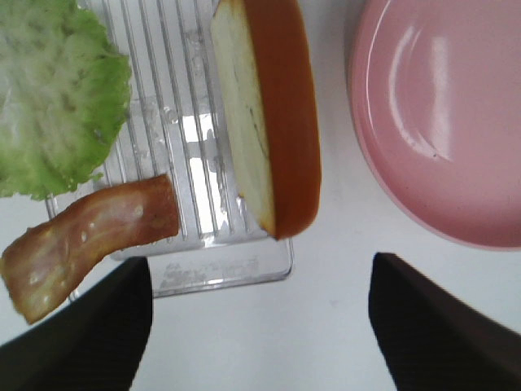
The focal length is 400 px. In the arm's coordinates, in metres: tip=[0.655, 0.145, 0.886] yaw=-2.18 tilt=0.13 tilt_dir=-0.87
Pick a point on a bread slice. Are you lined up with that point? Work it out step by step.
Bread slice: pixel (257, 34)
Spot straight below the gripper: (248, 183)
Gap right in the image ≈ -0.001 m
Gap up in the image ≈ 0.073 m
Image right, in the arm's axes = (cos(yaw), sin(yaw)) = (cos(-2.18), sin(-2.18)) = (-0.572, -0.820)
Image up, in the arm's axes = (-sin(yaw), cos(yaw)) = (0.820, -0.572)
Move = gap right * image right + gap up * image up = -0.001 * (-0.572, -0.820) + 0.073 * (0.820, -0.572) = (0.060, -0.041) m
Target = tip + move = (0.655, 0.145) + (0.060, -0.041) = (0.715, 0.104) m
Distance to move = sqrt(0.060^2 + (-0.041)^2) = 0.073 m
Lined up (within 0.02 m)? 0.073 >= 0.02, so no
